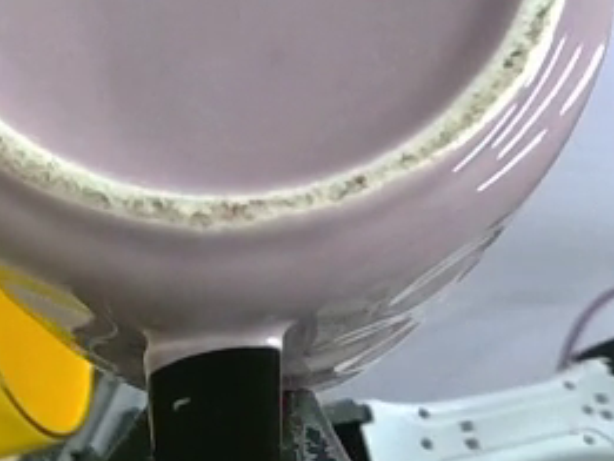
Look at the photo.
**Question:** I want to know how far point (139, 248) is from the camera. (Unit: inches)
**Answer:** 3.2 in

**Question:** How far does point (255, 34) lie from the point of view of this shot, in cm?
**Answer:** 8.9 cm

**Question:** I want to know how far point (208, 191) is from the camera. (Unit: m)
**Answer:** 0.084 m

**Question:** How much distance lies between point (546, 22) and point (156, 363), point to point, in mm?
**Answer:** 50 mm

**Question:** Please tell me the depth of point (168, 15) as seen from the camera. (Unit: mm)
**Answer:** 89 mm

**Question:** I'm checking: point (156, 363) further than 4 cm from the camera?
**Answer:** Yes

